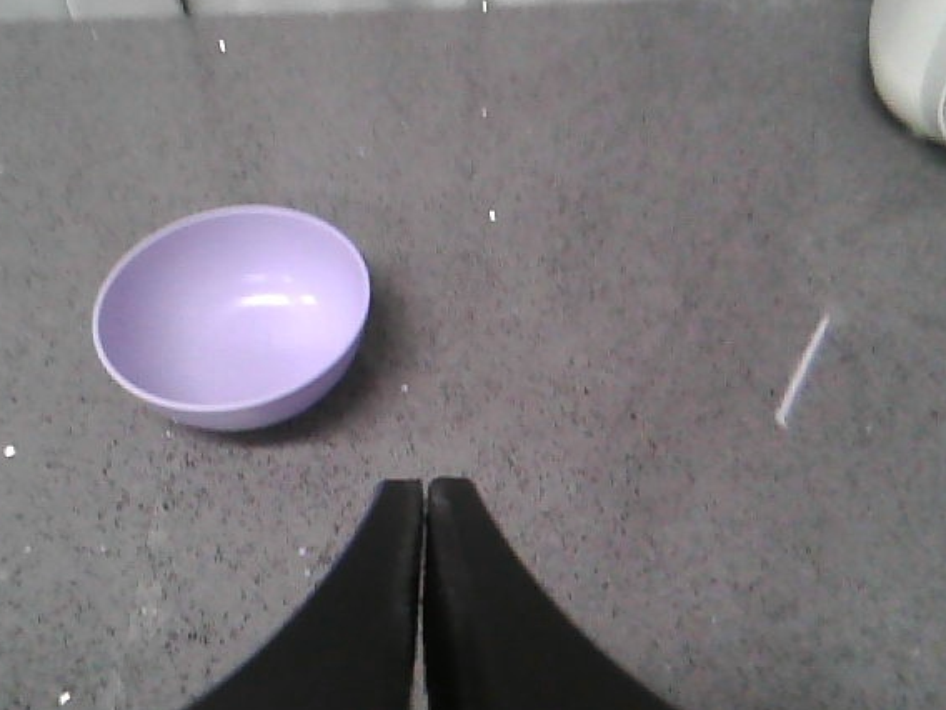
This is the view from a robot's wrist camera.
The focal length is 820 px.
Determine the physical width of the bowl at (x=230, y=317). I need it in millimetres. That'd be about 133 mm.
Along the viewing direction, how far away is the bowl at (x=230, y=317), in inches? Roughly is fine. Estimated at 18 in.
